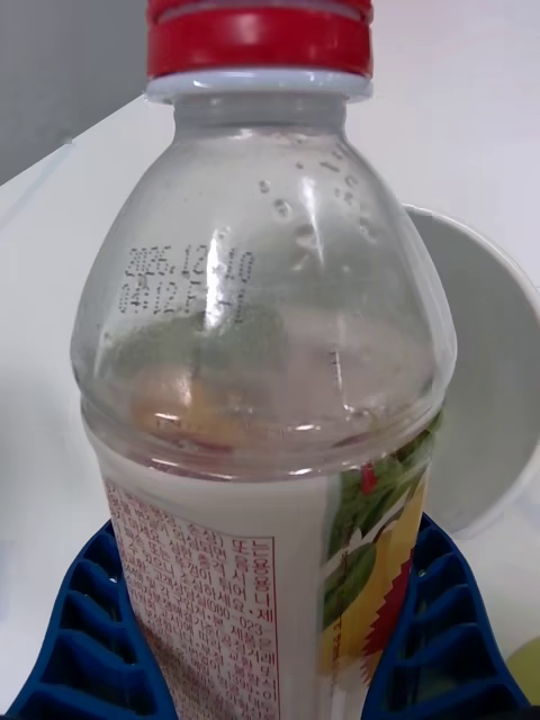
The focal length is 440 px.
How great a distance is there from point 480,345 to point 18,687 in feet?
1.671

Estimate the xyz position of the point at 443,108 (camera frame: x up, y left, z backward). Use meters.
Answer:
(0.329, -0.230, -0.563)

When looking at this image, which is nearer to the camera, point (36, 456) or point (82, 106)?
point (36, 456)

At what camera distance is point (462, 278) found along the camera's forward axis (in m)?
0.275

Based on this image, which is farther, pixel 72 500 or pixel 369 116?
pixel 369 116

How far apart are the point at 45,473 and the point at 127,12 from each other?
2.517ft

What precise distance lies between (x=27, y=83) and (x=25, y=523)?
2.219ft

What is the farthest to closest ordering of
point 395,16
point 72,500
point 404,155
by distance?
point 395,16, point 404,155, point 72,500

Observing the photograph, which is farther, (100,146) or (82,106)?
(82,106)

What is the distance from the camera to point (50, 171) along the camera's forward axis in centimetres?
66.3

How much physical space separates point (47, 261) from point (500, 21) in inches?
27.30

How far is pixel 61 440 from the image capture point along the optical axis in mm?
500

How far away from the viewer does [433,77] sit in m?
0.584

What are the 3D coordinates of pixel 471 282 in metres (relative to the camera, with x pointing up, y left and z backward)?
(0.050, -0.127, -0.271)

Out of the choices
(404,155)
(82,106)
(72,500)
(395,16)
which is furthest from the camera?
(82,106)

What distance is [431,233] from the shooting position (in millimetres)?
271

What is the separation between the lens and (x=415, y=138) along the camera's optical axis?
0.557 metres

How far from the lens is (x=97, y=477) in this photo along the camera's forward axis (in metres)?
0.479

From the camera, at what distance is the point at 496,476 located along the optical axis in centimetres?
22.8

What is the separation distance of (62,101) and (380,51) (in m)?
0.532

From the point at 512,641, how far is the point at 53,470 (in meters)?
0.473

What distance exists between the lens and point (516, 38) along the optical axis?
1.890 feet

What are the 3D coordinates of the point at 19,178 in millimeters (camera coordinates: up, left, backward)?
(284, 376, -670)
